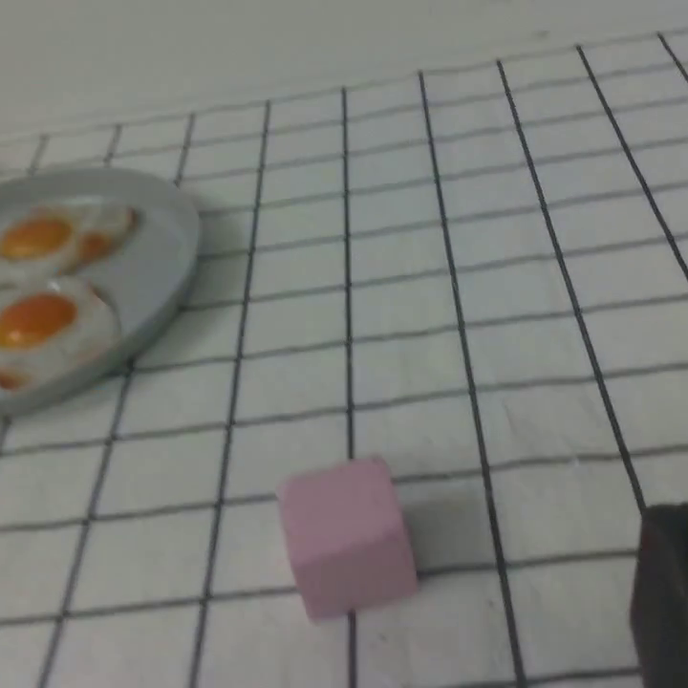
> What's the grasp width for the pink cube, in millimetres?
34
